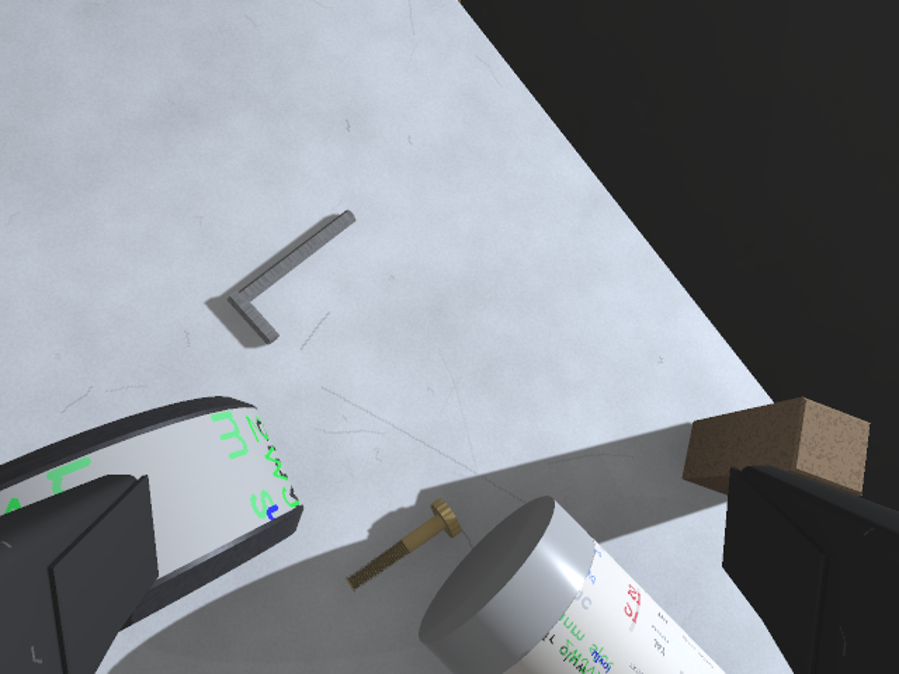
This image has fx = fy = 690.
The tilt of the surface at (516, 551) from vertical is 0 deg.
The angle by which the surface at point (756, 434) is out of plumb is 0 deg.
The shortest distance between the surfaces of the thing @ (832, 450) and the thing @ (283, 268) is 136 mm.
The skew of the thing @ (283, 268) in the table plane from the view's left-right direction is 44 deg.
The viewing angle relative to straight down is 19 deg.
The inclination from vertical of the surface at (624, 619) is 63 deg.
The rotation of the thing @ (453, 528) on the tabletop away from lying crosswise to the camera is 33 deg.
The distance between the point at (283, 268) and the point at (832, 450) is 168 mm.
